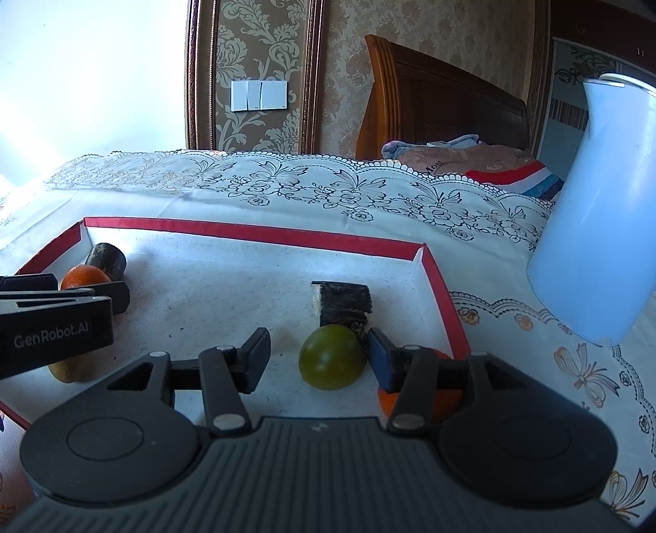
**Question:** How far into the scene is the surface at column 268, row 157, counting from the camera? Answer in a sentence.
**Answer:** The surface at column 268, row 157 sits 0.491 meters from the camera.

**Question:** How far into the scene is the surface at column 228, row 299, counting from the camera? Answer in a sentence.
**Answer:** The surface at column 228, row 299 sits 0.208 meters from the camera.

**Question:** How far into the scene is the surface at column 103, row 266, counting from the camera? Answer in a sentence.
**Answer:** The surface at column 103, row 266 sits 0.183 meters from the camera.

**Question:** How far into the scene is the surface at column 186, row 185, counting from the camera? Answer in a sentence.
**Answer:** The surface at column 186, row 185 sits 0.394 meters from the camera.

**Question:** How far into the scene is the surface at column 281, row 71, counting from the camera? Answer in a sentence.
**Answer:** The surface at column 281, row 71 sits 0.775 meters from the camera.

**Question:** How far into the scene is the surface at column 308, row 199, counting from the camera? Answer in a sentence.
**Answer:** The surface at column 308, row 199 sits 0.372 meters from the camera.

